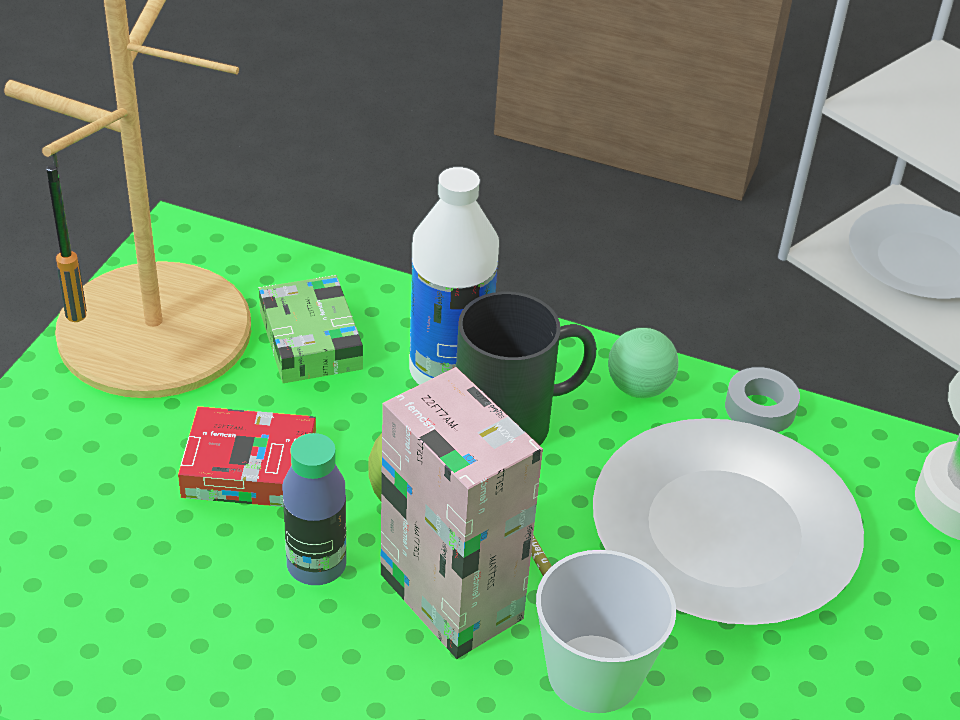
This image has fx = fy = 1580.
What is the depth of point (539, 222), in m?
2.46
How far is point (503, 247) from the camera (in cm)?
241.3
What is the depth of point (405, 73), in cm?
274.7
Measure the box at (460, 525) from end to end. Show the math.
Actual size: about 20.0 cm
Opposite edges: (459, 657), (463, 374)
Size in pixels = sqrt((463 - 459)^2 + (657 - 374)^2) = 283 px
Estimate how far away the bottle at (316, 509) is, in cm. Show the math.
Actual size: about 4.2 cm
Opposite edges: (284, 509), (345, 509)
Size in pixels = 345 - 284 = 61 px
Depth = focal length * actual size / size in pixels = 1580 * 4.2 / 61 = 108.8 cm
